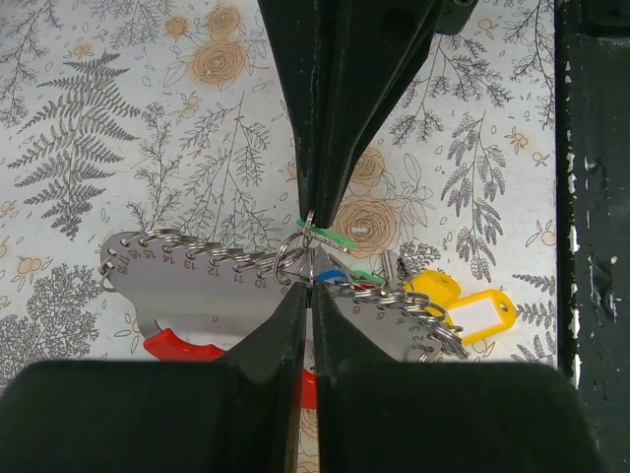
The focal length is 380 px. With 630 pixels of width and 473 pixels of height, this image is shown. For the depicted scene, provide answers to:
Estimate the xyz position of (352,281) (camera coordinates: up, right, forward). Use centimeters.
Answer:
(-1.6, 1.5, 15.9)

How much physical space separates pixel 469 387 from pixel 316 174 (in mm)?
101

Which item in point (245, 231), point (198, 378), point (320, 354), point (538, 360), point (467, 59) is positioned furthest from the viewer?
point (467, 59)

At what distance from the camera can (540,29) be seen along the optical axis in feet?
0.85

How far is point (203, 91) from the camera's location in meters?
0.28

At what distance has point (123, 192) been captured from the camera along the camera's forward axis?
258 mm

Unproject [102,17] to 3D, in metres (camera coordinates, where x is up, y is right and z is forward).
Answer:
(0.188, -0.180, 0.318)

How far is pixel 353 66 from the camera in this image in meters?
0.10

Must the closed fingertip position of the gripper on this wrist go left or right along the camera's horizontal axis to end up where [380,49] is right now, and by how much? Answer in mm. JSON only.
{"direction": "right", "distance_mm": 19}

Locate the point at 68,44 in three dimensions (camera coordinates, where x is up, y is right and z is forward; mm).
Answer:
(162, -205, 312)

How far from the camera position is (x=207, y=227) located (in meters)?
0.24

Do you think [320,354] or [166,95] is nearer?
[320,354]

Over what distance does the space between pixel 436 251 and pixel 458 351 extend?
0.07 meters

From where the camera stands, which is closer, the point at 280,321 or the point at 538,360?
the point at 280,321

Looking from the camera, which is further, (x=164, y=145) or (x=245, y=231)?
(x=164, y=145)

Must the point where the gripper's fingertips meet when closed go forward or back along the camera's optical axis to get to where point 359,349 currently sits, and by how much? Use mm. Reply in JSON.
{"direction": "back", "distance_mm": 66}

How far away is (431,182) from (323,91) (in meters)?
0.14

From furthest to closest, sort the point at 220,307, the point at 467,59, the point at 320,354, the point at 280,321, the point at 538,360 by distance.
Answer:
the point at 467,59 → the point at 538,360 → the point at 220,307 → the point at 280,321 → the point at 320,354

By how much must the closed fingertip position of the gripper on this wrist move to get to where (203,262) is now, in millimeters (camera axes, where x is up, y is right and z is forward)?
(10, -43, 6)

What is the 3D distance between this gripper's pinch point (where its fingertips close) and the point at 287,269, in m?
0.01

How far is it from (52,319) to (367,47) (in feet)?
0.81

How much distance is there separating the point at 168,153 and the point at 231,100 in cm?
5.8

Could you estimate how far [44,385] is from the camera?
0.03 meters

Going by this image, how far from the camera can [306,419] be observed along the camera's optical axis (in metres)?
0.20

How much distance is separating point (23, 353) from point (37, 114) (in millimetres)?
180

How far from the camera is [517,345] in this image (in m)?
0.20

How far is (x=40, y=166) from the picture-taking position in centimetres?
27.5
